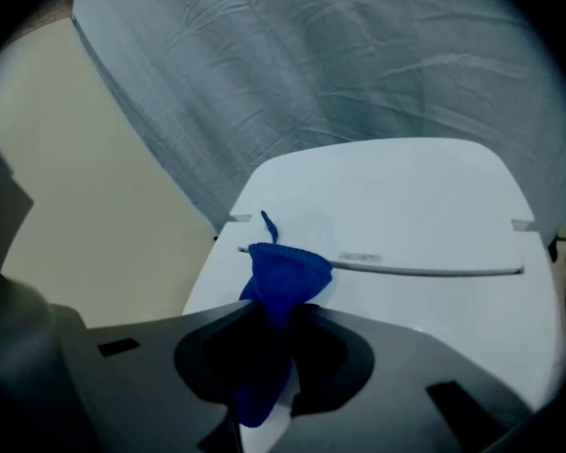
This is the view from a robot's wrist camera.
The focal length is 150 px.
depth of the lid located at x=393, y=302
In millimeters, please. About 87 mm
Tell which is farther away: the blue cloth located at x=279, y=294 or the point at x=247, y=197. The point at x=247, y=197
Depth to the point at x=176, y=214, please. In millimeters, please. About 689 mm
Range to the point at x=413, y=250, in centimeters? About 9.8 cm
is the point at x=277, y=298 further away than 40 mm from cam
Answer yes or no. Yes
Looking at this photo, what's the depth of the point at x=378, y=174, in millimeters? About 150 mm
